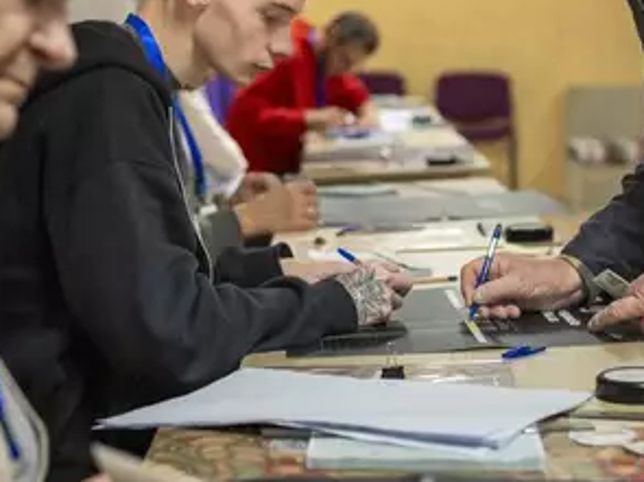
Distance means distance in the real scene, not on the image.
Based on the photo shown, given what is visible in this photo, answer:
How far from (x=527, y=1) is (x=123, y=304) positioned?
7.24m

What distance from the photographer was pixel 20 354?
1.65m

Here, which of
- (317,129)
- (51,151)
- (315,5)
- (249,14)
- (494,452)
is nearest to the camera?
(494,452)

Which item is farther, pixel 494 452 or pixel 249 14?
pixel 249 14

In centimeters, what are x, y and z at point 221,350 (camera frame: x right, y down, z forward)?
(-11, 12, 165)

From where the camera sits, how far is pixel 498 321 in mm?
1975

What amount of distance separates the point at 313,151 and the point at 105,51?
3.12 meters

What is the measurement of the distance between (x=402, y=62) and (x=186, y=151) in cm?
630

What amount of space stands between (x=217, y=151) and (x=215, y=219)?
0.66 metres

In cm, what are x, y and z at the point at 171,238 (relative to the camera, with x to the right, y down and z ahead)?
(-16, 0, 163)

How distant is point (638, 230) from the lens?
2162 mm

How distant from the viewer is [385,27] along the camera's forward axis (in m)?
8.57

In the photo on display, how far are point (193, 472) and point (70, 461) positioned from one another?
316mm

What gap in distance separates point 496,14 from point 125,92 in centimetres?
711

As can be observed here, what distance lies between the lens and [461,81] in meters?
8.43

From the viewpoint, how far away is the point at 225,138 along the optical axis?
144 inches

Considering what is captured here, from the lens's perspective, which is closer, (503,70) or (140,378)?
(140,378)

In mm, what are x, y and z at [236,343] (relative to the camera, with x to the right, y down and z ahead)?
(-93, 112, 1676)

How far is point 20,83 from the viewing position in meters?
1.09

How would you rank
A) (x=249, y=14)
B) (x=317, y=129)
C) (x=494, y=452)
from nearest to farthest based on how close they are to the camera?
(x=494, y=452) < (x=249, y=14) < (x=317, y=129)

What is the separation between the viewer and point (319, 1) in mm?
8518

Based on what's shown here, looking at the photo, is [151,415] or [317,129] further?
[317,129]

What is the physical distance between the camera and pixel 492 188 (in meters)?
3.79
